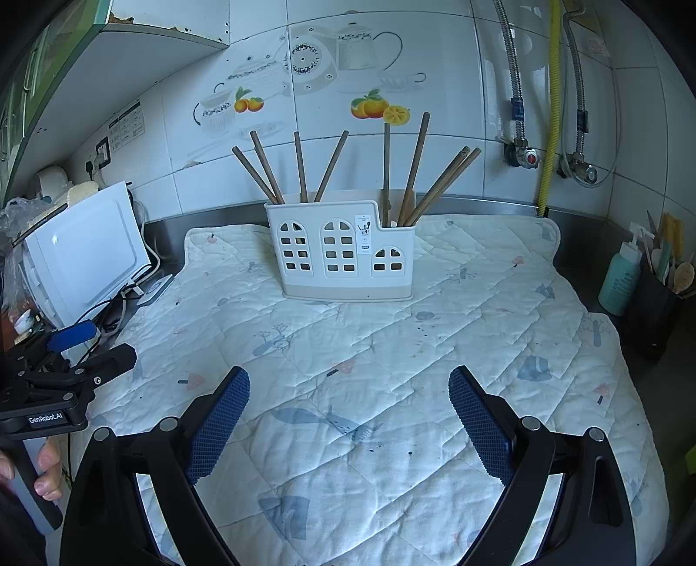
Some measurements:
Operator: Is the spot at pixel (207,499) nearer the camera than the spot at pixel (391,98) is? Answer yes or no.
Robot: yes
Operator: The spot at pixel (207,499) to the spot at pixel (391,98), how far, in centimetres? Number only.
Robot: 57.4
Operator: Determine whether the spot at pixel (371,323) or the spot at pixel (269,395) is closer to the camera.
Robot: spot at pixel (269,395)
